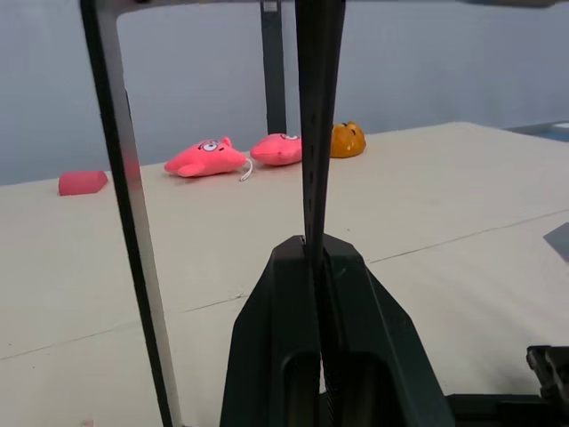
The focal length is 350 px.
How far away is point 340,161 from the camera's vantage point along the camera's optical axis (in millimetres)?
544

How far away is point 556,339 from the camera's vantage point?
0.658ft

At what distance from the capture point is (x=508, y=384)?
17.6 centimetres

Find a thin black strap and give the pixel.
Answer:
[319, 124]

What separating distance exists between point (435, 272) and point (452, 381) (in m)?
0.102

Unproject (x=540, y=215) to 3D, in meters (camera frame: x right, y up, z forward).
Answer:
(0.258, -0.002, 0.344)

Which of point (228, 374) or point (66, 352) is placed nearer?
point (228, 374)

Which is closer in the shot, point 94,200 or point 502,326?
point 502,326

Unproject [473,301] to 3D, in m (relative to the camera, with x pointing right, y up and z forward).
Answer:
(0.130, -0.060, 0.236)

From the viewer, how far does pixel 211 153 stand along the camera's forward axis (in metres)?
0.491

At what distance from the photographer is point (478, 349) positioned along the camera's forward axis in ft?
0.648

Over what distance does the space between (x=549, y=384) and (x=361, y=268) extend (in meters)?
0.127

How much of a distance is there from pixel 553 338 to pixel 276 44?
66.2 cm

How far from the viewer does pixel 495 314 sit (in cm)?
22.2

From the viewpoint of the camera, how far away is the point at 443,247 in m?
0.299

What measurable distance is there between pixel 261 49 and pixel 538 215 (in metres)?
0.564

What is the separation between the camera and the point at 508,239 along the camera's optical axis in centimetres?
30.5

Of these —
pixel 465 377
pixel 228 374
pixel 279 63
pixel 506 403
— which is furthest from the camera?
pixel 279 63
